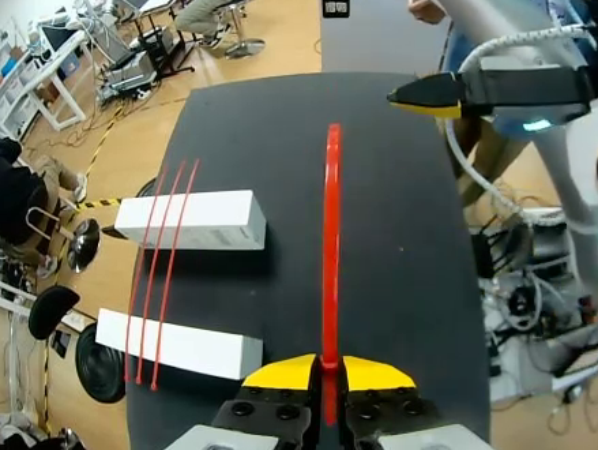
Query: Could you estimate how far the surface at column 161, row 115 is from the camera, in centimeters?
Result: 199.9
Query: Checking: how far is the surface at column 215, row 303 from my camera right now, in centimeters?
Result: 49.8
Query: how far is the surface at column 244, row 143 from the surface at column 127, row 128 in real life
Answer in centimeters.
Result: 198.3
